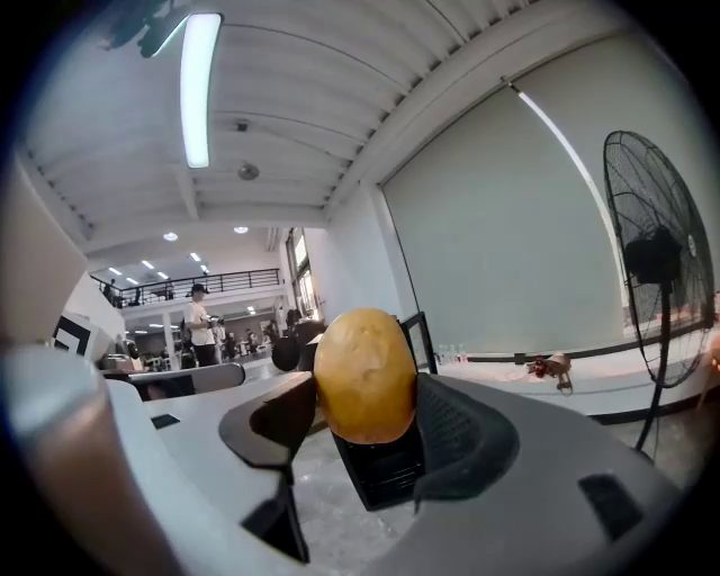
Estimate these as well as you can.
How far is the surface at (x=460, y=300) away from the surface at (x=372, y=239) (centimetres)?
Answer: 122.8
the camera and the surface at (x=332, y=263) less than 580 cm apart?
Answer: Yes
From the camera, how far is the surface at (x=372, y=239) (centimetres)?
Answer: 206.4
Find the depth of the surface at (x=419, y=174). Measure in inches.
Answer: 64.1
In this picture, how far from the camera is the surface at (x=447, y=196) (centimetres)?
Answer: 143.5
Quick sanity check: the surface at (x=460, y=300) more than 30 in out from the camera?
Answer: Yes
